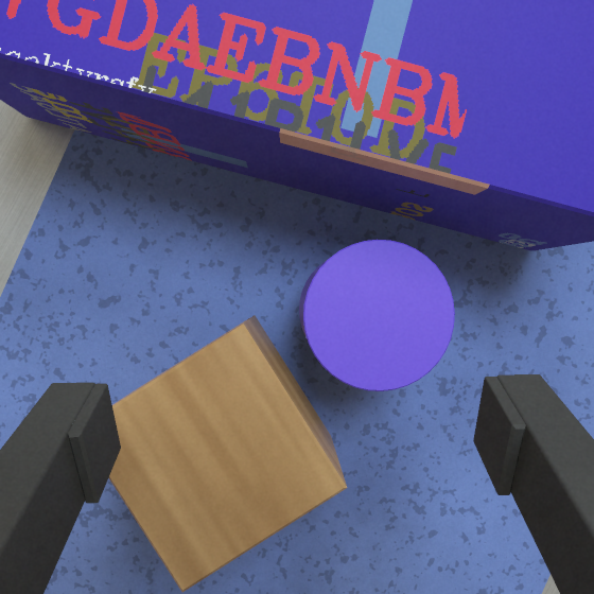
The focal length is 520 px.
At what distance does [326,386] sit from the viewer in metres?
0.189

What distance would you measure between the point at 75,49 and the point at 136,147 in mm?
64

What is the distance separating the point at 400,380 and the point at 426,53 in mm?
83

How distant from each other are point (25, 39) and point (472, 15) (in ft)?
0.347

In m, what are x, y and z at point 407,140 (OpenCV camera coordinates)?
(0.026, -0.037, 0.125)

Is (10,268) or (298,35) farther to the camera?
(10,268)

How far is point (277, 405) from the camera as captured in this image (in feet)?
0.451

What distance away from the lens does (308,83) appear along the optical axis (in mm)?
125

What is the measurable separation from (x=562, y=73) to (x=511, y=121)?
0.017 metres

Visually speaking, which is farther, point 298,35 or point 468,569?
point 468,569

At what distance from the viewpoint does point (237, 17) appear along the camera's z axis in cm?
12.4

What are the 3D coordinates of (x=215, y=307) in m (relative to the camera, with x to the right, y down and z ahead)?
(-0.029, 0.004, 0.188)

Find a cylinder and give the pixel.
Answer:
[378,315]

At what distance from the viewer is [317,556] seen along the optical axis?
190 mm

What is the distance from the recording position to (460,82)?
12.5cm

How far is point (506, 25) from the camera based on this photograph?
126 millimetres

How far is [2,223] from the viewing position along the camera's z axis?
0.187 meters

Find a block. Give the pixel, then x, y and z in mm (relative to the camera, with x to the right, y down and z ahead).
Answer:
[221, 454], at (-20, 41, 137)

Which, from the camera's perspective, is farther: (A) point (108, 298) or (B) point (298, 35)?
(A) point (108, 298)
